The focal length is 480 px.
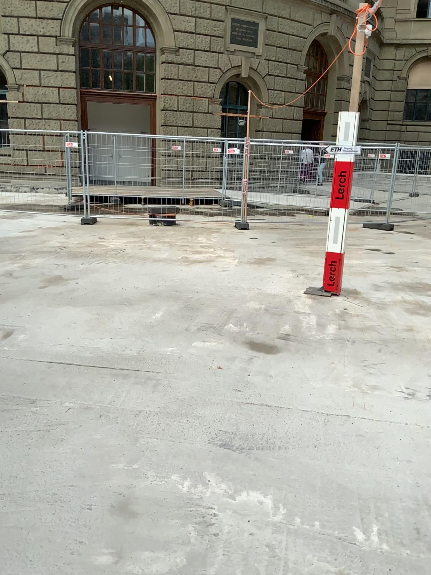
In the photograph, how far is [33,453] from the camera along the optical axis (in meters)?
2.38

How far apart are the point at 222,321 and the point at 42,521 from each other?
2.68 m

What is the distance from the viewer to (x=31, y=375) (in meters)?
3.21

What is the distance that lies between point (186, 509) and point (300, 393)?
51.4 inches

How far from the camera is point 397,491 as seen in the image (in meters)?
2.23

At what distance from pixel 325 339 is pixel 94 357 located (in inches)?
76.8

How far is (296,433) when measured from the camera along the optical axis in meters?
2.66

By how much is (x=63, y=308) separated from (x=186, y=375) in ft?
5.96

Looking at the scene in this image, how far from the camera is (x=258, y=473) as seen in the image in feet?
7.57

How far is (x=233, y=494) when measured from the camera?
216cm

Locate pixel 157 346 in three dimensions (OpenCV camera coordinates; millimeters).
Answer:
(-471, 477, 3799)

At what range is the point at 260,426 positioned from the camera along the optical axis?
2.71 meters

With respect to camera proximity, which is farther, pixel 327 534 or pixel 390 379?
pixel 390 379

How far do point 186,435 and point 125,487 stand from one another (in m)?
0.50

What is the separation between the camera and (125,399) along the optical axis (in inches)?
116

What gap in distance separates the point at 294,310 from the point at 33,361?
8.50 ft

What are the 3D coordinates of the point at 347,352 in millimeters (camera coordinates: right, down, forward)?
(1062, 540, 3861)

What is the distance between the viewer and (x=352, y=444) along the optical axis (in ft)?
8.43

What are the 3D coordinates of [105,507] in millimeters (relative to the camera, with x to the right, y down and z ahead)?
(-473, 946, 2039)
